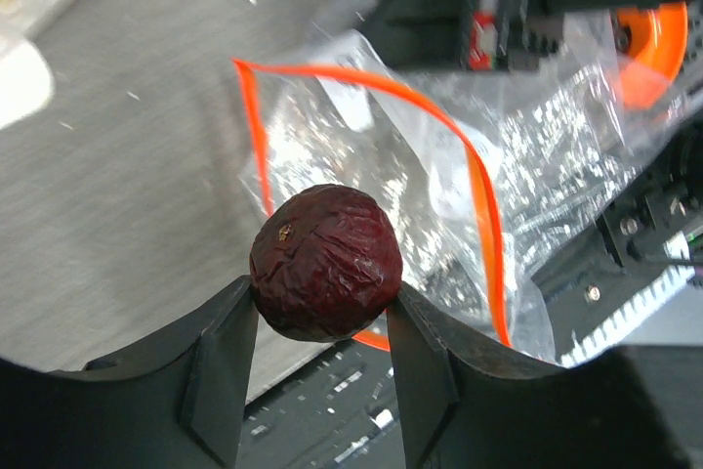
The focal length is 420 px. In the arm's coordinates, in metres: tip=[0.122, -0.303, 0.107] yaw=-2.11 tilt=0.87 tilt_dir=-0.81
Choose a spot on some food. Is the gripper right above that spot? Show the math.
Food: pixel (326, 261)
Spot straight below the gripper: (319, 287)
Error right in the picture: about -0.008 m
Error up in the picture: about 0.013 m
Picture right, in the arm's axes = (cos(yaw), sin(yaw)) = (cos(-2.11), sin(-2.11)) = (-0.513, -0.858)
Picture up, in the arm's axes = (-sin(yaw), cos(yaw)) = (0.858, -0.513)
Move = error right * picture right + error up * picture up = -0.008 * (-0.513, -0.858) + 0.013 * (0.858, -0.513) = (0.015, 0.000) m
Target = tip + move = (0.122, -0.303) + (0.015, 0.000) = (0.137, -0.303) m
Distance to move = sqrt(0.015^2 + 0.000^2) = 0.015 m
Lined up (within 0.02 m)? 0.015 < 0.02, so yes
